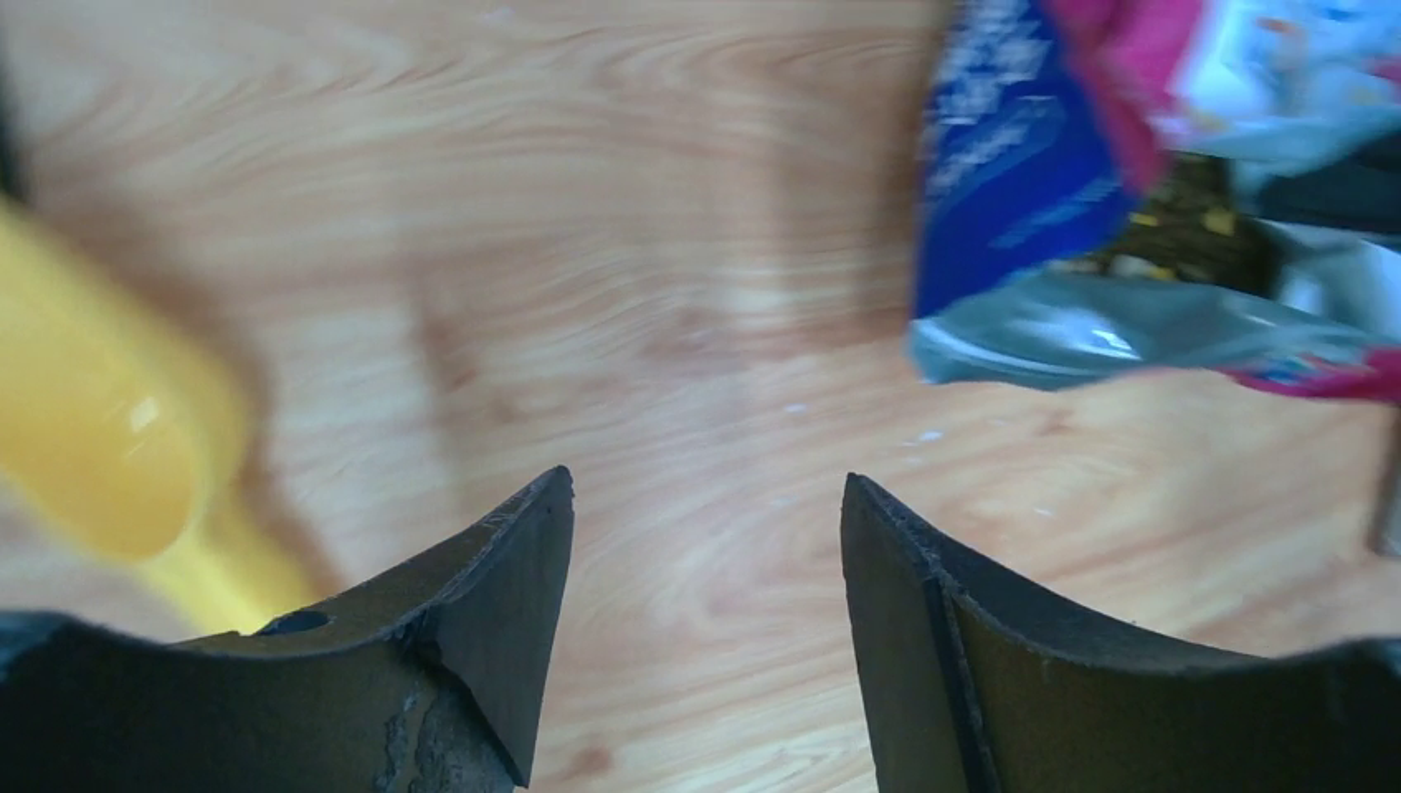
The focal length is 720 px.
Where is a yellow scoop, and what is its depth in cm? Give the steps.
Position in the image: (124, 408)
Opposite edges: (58, 533), (198, 349)
Apparent size = √((198 - 58)² + (533 - 349)²) = 231 px
Physical size ≈ 6.8 cm
Distance from the camera = focal length · physical size / apparent size = 720 · 6.8 / 231 = 21.2 cm
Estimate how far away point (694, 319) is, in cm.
28.3
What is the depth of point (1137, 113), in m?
0.192
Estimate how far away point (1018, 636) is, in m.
0.074
